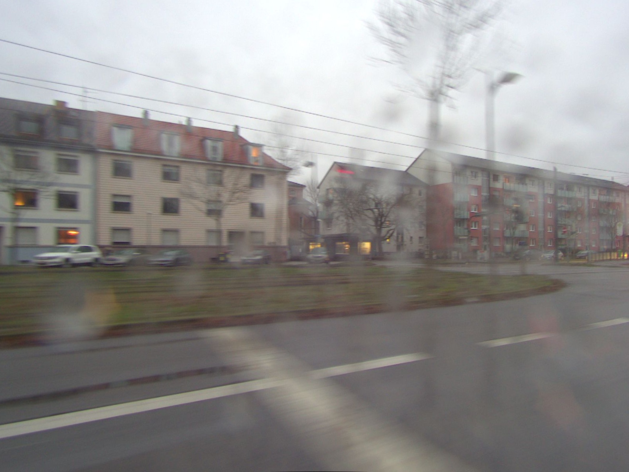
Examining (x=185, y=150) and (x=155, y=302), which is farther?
(x=185, y=150)

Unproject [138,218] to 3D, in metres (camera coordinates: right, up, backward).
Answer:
(-16.39, 1.61, -36.46)

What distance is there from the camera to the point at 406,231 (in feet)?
208

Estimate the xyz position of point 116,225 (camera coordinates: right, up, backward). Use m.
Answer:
(-17.97, 0.94, -35.61)

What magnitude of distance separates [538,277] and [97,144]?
35377 millimetres

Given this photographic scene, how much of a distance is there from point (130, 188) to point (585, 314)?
36640 mm

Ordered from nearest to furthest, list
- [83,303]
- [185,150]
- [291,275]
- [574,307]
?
[83,303], [574,307], [291,275], [185,150]

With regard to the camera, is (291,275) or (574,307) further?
(291,275)

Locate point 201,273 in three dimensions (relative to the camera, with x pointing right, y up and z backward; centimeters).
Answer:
(-472, -150, -1620)

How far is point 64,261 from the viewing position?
24.5 metres

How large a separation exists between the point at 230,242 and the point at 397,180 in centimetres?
3183

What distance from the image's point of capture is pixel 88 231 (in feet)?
113

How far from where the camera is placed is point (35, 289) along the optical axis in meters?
10.4

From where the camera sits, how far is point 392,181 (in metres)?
62.0

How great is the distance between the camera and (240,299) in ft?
27.1

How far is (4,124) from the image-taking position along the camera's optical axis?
32885 millimetres

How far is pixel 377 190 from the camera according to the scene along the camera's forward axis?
198 ft

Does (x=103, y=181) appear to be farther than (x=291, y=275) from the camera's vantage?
Yes

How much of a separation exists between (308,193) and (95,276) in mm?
65584

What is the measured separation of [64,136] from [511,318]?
126 ft

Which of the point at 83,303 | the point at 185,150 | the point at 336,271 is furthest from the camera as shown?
the point at 185,150

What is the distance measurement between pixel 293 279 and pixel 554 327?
27.5ft

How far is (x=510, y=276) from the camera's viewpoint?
14.4 metres
